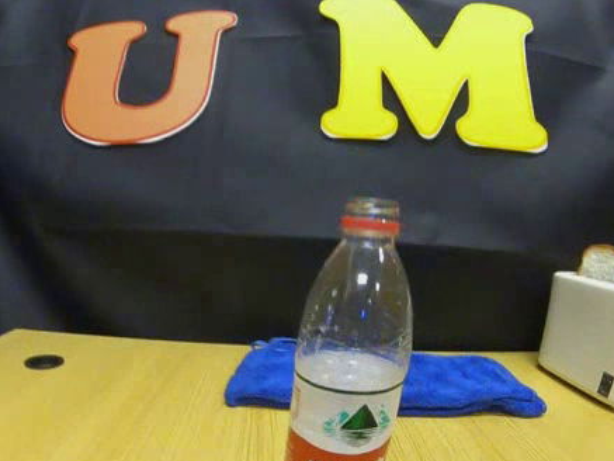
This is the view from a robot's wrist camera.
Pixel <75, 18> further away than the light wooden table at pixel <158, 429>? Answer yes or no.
yes
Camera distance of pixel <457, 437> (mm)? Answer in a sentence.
The z-distance from the camera to pixel <457, 437> is 343 millimetres.
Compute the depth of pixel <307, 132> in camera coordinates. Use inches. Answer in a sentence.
Pixel <307, 132> appears at a camera distance of 23.7 inches.
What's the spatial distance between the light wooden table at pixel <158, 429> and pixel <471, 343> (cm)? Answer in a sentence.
The light wooden table at pixel <158, 429> and pixel <471, 343> sit about 45.8 centimetres from each other.
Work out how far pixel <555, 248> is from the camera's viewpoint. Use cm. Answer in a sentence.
From where the picture was taken, pixel <555, 248> is about 58.2 centimetres away.
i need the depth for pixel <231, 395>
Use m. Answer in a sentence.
Pixel <231, 395> appears at a camera distance of 0.399 metres.
